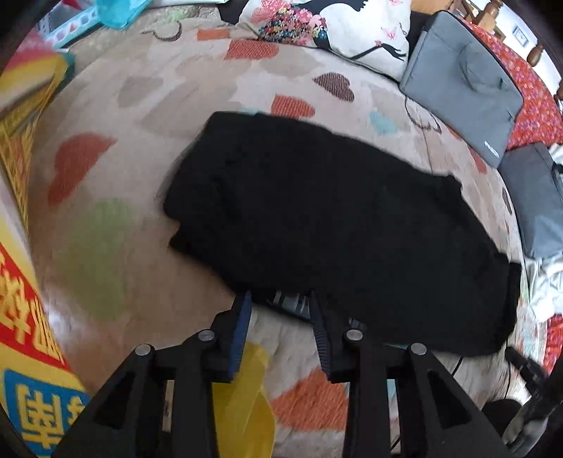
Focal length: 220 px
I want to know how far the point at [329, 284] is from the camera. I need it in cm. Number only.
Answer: 14.1
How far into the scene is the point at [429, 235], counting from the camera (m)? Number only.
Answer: 0.175
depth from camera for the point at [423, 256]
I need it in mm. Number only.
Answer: 166
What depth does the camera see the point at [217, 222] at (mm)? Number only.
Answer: 139
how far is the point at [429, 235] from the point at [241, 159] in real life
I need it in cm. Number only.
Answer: 18.4
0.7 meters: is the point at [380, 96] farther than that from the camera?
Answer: no
